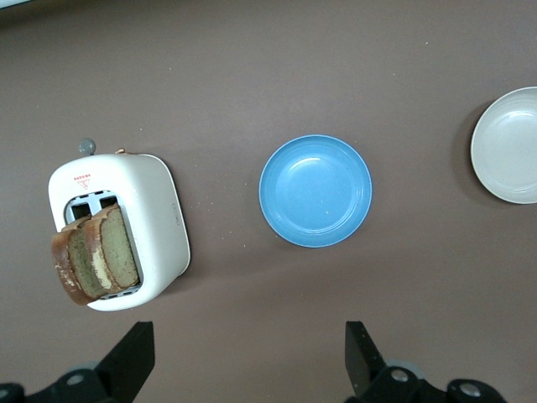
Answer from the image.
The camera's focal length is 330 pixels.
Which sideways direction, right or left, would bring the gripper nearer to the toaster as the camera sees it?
Left

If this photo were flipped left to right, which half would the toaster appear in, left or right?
Right

